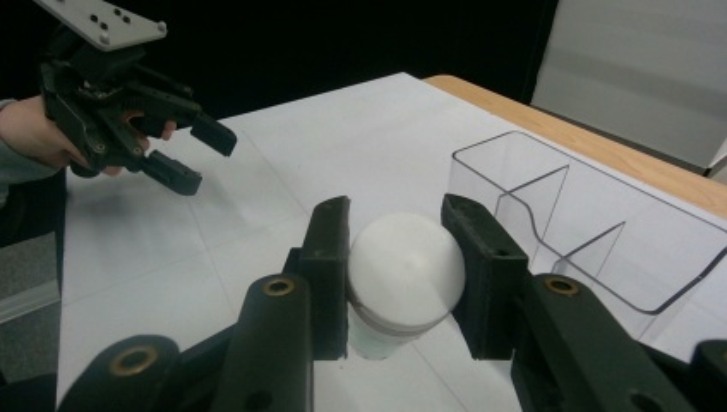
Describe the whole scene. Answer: A black gripper holds a small container with a white lid above a table covered in white paper. A clear divided bin sits on the right, and a hand operates another black gripper at the upper left. The background is mostly dark, with a pale panel at the upper right.
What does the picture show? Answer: A black gripper grasps a white-capped container over a white-covered table, with a clear bin and a second hand-held gripper nearby.
Need the farther of the small bottle at (403, 275) and point (45, 302) from the camera. Reply in plain English. Answer: Of the small bottle at (403, 275) and point (45, 302), the more distant from the viewpoint is point (45, 302).
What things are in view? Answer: Two grippers, a white-capped container, a clear divided bin, a hand, a table
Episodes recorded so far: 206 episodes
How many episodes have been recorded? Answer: 206 episodes
